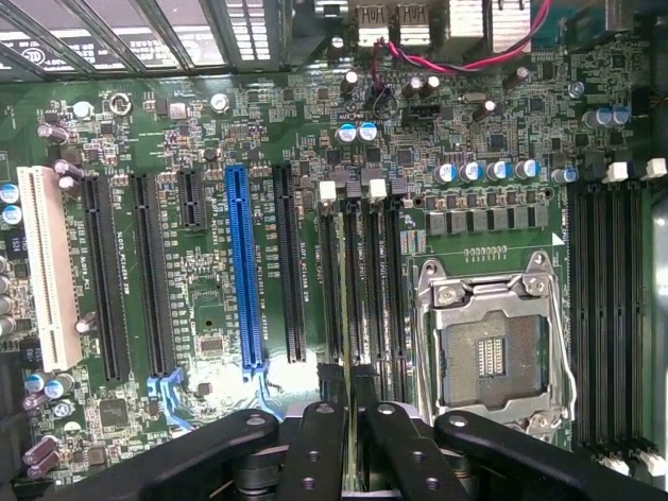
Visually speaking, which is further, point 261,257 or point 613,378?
point 613,378

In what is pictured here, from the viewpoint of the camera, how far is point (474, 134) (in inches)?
7.93

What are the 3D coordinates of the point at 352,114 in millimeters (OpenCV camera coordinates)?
(8, -63, 195)

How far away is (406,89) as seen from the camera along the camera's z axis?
19.1 centimetres

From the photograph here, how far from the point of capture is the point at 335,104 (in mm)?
193

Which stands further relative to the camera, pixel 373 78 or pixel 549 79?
pixel 549 79

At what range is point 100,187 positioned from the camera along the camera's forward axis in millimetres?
177

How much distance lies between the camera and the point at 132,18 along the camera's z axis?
0.14m

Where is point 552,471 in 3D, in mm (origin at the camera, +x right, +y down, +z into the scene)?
(42, 43, 80)

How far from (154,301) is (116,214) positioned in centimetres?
4.3

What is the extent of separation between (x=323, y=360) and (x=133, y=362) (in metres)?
0.09

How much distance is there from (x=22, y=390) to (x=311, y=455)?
0.543 feet

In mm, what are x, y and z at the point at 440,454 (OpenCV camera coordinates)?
(22, 42, 84)

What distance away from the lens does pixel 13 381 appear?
17.7cm

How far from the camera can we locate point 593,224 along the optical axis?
8.21 inches

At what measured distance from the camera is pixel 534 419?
0.21 meters

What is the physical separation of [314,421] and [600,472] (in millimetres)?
60

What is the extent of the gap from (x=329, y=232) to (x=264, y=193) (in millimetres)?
35

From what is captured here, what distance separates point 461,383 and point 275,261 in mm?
110

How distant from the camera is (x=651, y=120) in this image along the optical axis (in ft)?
0.69
